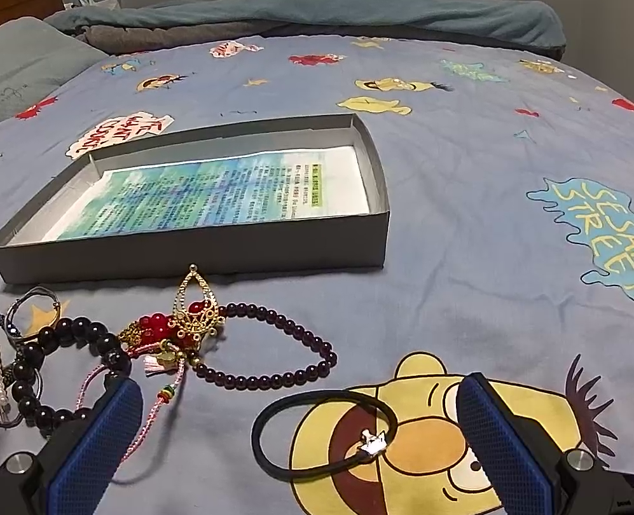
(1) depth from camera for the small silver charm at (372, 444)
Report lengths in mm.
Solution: 154
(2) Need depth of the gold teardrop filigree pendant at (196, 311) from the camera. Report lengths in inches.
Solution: 8
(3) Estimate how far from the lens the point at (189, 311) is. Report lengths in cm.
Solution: 20
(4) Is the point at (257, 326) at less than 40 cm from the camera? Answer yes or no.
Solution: Yes.
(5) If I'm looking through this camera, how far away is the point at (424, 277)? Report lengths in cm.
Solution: 22
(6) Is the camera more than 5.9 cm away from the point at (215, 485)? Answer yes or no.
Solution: Yes.
